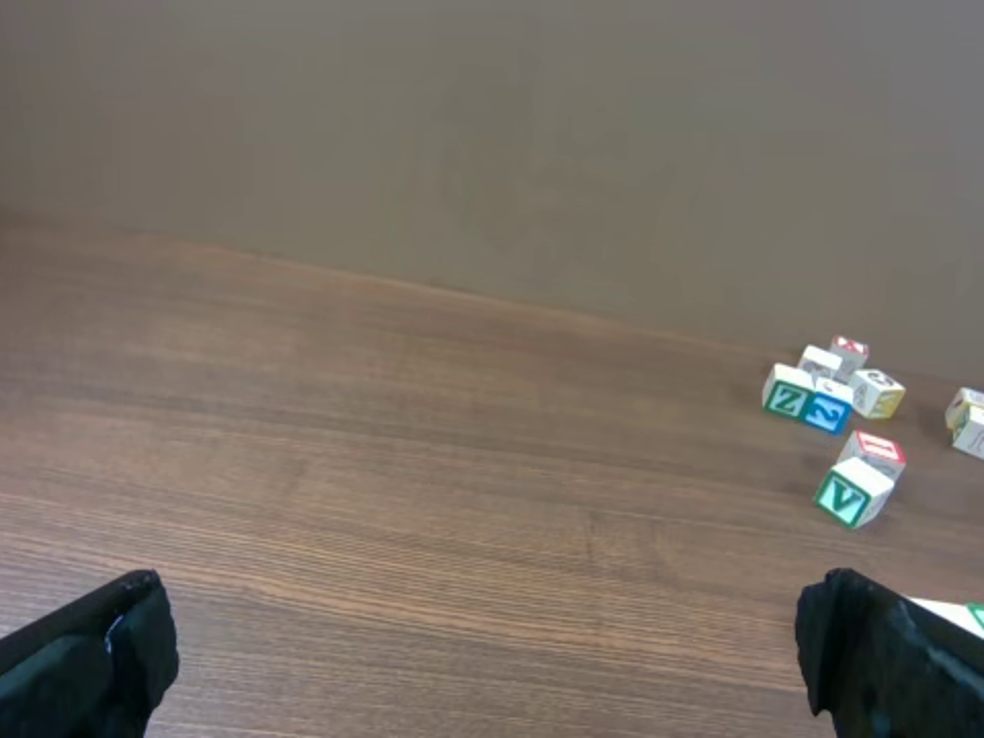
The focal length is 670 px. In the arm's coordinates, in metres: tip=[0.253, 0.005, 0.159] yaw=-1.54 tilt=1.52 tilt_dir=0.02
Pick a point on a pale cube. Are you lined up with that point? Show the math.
Pale cube: at (868, 447)
Going straight down, the gripper lands: below the picture
Offset right in the picture ≈ 0.286 m
Offset up in the picture ≈ 0.306 m
Picture right, in the arm's axes = (cos(yaw), sin(yaw)) = (cos(-1.54), sin(-1.54)) = (0.031, -1.000)
Picture up, in the arm's axes = (-sin(yaw), cos(yaw)) = (1.000, 0.031)
Move = offset right × picture right + offset up × picture up = 0.286 × (0.031, -1.000) + 0.306 × (1.000, 0.031) = (0.315, -0.277) m
Target = tip + move = (0.253, 0.005) + (0.315, -0.277) = (0.568, -0.272) m
Distance to move = √(0.315² + (-0.277)²) = 0.419 m
Lined up (within 0.02 m)? 0.419 ≥ 0.02, so no
